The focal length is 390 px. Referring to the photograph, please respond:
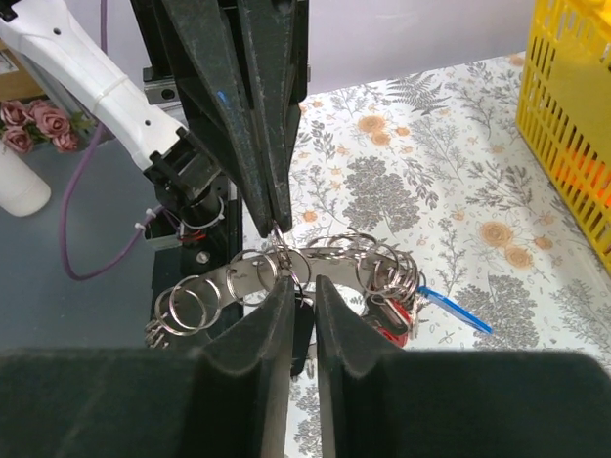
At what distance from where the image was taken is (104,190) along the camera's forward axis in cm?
67.3

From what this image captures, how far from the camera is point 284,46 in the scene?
0.135 meters

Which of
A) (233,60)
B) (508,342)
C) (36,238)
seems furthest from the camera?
(36,238)

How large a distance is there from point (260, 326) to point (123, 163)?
710 millimetres

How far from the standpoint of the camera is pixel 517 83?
657mm

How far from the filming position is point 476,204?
0.523 metres

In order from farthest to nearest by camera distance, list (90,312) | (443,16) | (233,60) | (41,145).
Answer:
(41,145)
(443,16)
(90,312)
(233,60)

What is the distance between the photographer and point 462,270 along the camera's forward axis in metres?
0.469

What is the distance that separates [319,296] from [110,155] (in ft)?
2.385

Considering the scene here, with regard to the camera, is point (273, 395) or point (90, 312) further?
point (90, 312)

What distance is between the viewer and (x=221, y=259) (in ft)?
1.760

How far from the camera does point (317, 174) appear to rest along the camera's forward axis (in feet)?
1.991

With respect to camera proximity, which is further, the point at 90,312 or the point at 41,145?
the point at 41,145

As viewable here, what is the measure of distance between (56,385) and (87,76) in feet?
1.533

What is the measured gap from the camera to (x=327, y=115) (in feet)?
2.255

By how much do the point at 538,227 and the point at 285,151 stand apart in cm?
46.2

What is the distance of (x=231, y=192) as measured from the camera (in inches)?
24.01

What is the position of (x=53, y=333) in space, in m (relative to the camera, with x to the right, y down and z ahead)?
(-0.343, 0.142, 0.518)

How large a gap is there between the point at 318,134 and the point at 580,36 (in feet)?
1.239

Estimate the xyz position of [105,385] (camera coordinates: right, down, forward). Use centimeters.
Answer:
(-1.7, 1.3, 3.2)

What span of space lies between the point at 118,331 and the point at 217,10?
1.569ft

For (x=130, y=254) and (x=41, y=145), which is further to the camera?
(x=41, y=145)

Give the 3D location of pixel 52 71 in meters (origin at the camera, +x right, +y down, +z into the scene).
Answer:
(-0.268, -0.166, 0.406)
